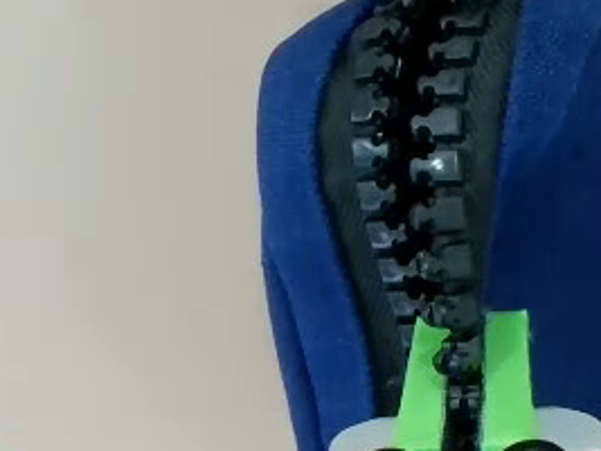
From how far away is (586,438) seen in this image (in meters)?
0.110

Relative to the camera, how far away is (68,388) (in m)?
0.515

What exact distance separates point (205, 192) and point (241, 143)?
3.6 centimetres

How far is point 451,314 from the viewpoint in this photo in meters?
0.131

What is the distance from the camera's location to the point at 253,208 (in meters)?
0.455

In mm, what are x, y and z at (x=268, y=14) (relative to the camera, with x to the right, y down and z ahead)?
(-19, -111, 426)

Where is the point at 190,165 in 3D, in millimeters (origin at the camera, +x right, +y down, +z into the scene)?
(-62, -33, 458)

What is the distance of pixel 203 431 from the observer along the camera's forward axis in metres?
0.501

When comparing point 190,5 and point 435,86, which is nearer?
point 435,86

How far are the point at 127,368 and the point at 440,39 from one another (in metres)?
0.405

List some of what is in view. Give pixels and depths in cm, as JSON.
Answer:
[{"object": "soft navy-blue zipped pouch", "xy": [584, 199], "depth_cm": 14.0}]

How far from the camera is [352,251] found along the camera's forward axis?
0.146m

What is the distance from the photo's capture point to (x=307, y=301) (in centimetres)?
15.8

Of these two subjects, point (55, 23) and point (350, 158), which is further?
point (55, 23)

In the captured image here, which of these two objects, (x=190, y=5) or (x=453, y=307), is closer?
(x=453, y=307)

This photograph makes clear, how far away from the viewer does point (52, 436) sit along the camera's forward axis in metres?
0.528

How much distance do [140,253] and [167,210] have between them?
3.2 centimetres

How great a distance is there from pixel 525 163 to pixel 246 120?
32.1 cm
